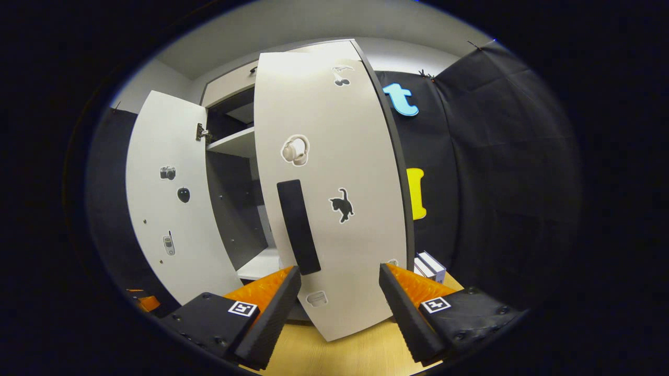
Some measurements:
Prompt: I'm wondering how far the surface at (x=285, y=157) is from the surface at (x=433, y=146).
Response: 871 millimetres

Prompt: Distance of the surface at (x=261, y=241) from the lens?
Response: 615 millimetres

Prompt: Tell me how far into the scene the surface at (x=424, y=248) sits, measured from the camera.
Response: 852 millimetres

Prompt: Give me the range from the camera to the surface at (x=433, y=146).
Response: 816 millimetres

